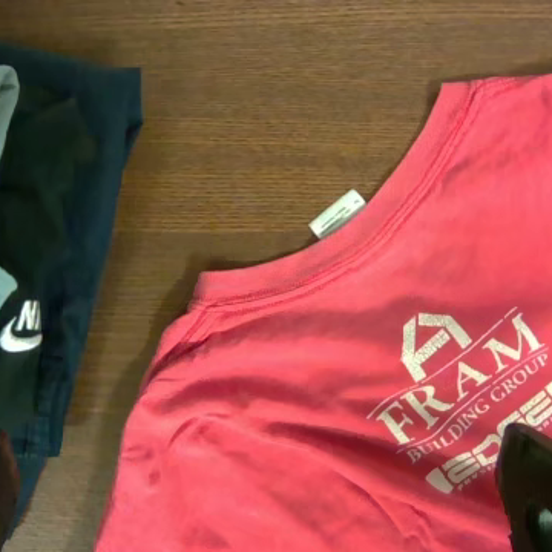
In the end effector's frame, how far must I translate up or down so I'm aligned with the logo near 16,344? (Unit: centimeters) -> down by 6.0
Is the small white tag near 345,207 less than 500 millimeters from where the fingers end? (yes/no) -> Yes.
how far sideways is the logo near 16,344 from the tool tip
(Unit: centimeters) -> left by 11.5
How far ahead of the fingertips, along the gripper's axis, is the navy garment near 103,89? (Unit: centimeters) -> 18.5
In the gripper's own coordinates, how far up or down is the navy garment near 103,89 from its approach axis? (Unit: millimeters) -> up by 48
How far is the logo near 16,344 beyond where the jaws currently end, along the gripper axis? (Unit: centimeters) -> 12.6
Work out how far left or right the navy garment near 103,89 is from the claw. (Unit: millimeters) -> left by 75
